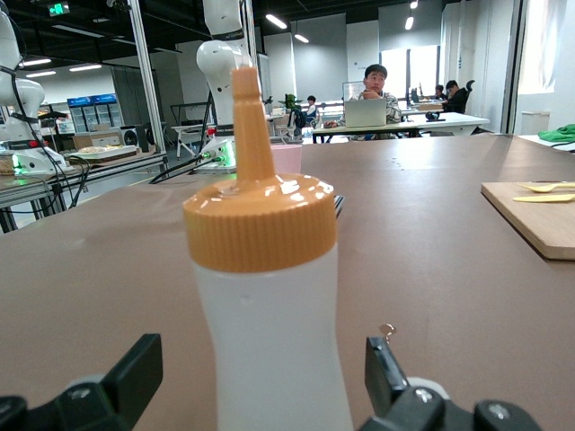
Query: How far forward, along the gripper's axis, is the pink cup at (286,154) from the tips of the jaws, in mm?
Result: Estimated 431 mm.
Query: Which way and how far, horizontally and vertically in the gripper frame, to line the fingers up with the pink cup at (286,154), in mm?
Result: You'd move 9 mm to the right and 114 mm up.
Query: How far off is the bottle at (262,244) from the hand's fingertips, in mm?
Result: Approximately 82 mm.
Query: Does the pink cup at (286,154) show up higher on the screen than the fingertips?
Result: Yes.
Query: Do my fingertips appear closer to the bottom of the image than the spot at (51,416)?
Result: No.
